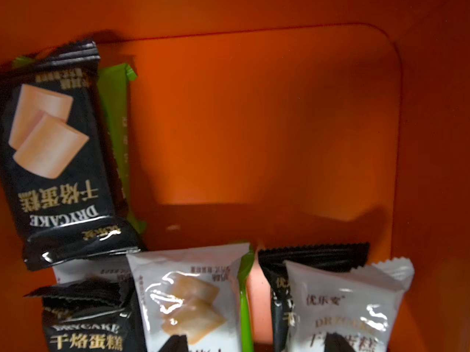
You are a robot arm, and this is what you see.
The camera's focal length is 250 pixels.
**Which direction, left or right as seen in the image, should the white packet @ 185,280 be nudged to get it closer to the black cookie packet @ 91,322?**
left

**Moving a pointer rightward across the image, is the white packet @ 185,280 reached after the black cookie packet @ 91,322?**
yes

